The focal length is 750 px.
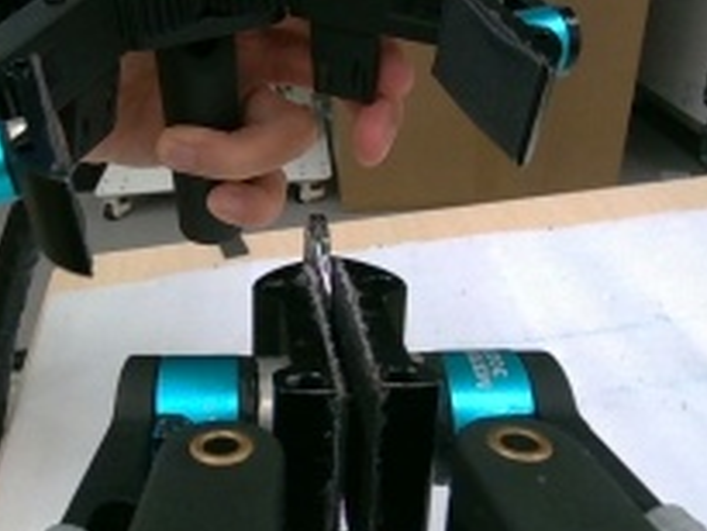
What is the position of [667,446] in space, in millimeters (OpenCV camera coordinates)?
(149, 88, 382)

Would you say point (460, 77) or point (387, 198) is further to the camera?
point (387, 198)

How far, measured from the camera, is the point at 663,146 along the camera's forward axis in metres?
2.381

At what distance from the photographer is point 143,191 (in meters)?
2.236

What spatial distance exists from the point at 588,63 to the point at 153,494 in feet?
6.829

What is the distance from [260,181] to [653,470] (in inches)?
9.45

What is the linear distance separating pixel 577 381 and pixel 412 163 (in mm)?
1678

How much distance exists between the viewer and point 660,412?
404 mm

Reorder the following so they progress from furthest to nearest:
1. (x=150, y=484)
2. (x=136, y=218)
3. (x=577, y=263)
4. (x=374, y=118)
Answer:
(x=136, y=218), (x=577, y=263), (x=374, y=118), (x=150, y=484)

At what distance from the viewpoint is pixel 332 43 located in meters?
0.202

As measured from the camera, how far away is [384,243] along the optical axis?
0.588 metres

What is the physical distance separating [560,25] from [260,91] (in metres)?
0.112

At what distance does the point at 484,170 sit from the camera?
2098 mm

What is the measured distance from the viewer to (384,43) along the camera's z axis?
20.6 centimetres

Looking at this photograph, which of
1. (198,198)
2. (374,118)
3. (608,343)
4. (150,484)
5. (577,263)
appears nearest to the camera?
(150,484)

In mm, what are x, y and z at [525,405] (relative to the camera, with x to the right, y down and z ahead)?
(17, 14, 80)

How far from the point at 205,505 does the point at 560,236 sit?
54.0 centimetres

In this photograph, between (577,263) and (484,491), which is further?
(577,263)

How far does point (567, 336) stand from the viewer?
0.464 m

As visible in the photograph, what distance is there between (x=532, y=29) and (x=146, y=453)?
0.125 meters

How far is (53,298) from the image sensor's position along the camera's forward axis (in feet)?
1.721

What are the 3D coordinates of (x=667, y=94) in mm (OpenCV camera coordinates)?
(910, -500, 2385)

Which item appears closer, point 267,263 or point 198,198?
point 198,198
